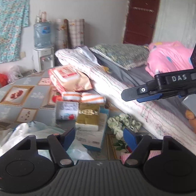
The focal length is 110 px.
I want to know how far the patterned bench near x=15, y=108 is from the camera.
328 mm

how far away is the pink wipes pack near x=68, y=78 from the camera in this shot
408 mm

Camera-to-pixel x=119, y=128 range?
269 mm

